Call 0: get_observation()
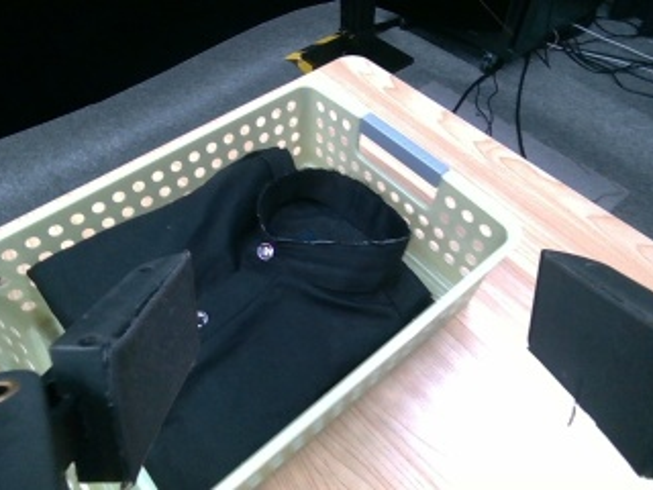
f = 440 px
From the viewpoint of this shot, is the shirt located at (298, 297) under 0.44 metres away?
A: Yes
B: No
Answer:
A: Yes
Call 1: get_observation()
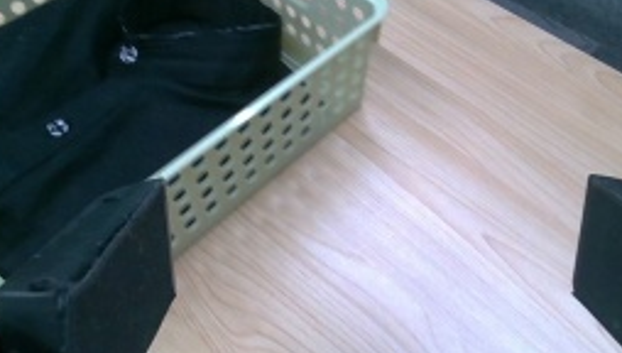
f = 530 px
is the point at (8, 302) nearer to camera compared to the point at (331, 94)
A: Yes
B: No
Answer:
A: Yes
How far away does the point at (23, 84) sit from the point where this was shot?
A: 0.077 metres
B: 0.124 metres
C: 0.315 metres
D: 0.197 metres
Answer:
C: 0.315 metres
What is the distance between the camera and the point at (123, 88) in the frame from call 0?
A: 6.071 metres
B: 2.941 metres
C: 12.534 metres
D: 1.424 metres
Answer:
D: 1.424 metres
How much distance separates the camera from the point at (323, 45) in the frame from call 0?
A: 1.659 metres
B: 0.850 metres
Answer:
A: 1.659 metres
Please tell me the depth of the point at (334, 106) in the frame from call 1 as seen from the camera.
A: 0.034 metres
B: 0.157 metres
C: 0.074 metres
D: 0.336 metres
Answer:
D: 0.336 metres
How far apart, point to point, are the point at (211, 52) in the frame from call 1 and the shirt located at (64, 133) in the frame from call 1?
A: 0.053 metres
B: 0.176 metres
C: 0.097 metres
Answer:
C: 0.097 metres
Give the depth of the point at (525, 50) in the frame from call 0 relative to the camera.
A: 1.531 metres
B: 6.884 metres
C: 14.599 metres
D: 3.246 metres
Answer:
A: 1.531 metres
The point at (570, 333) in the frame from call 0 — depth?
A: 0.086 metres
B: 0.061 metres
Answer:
A: 0.086 metres
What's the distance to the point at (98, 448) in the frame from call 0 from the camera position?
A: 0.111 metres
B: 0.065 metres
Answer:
B: 0.065 metres
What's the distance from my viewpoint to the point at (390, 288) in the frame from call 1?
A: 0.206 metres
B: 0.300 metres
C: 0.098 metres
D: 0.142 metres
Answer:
B: 0.300 metres
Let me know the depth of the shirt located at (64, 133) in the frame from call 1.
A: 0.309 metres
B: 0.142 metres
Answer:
A: 0.309 metres
